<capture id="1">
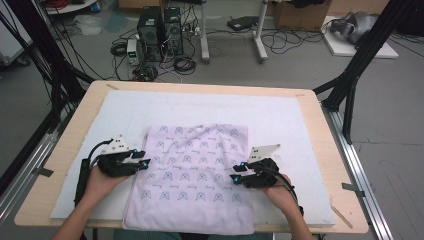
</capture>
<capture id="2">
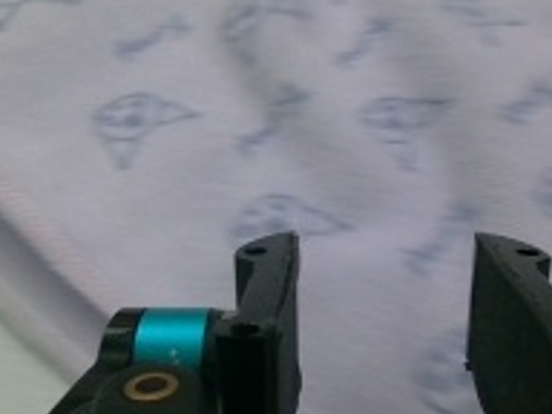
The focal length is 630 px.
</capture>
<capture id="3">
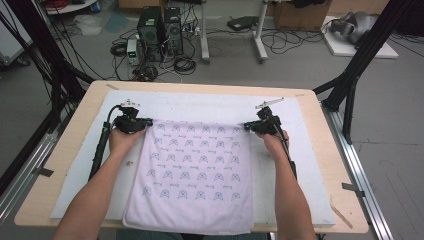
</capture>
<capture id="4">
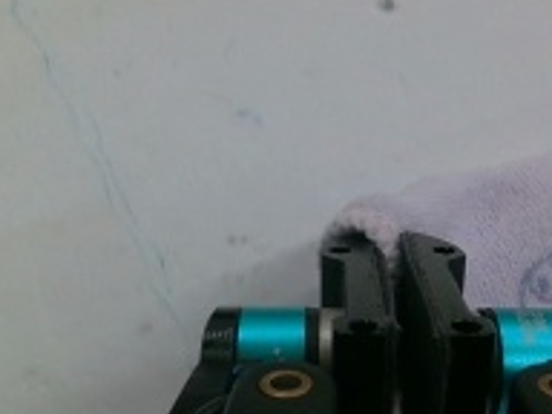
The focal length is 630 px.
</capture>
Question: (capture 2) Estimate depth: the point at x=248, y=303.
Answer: 81 millimeters

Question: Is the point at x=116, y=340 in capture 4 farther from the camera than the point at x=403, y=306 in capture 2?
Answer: Nope

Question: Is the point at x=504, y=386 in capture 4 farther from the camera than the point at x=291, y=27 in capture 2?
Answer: Nope

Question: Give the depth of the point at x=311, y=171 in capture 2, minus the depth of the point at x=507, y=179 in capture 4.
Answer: 46 millimeters

